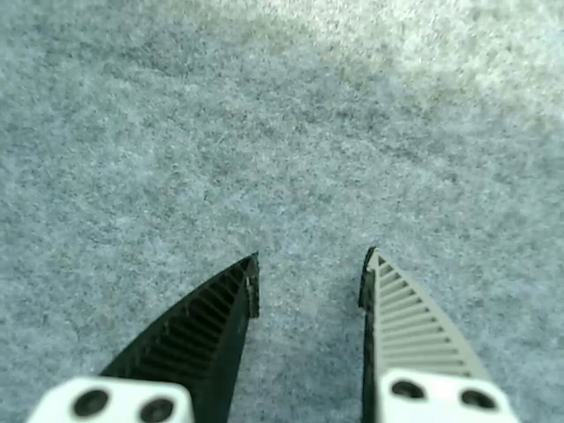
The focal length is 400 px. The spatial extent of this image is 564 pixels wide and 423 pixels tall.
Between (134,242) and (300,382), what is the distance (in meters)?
0.07

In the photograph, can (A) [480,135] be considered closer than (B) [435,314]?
No

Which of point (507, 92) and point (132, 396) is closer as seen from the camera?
point (132, 396)

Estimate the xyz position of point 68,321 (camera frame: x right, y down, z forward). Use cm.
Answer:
(-7.4, 3.8, 13.8)

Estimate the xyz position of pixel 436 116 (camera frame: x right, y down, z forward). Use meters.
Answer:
(0.049, -0.030, 0.126)

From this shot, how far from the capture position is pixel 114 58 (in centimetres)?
12.5

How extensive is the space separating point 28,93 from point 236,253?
0.08 m

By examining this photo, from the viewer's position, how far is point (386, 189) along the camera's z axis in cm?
12.9

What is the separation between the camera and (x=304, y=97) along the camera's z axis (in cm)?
12.6

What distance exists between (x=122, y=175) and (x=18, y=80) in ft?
0.14

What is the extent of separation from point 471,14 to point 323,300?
0.10 metres

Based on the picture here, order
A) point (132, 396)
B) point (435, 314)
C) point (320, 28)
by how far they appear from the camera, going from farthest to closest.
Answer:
point (320, 28), point (435, 314), point (132, 396)

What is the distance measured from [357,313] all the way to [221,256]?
0.05 m

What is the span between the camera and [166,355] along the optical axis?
0.288ft

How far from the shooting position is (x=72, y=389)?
0.07 m

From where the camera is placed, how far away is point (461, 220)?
131 mm

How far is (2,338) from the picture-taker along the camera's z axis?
0.14 metres

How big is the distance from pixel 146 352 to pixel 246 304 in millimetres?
35

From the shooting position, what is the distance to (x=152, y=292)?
0.14m

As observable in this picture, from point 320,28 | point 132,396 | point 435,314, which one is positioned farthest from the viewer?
point 320,28

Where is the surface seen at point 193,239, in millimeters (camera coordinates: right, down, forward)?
(-29, 9, 133)

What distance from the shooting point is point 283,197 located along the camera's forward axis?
13.0cm
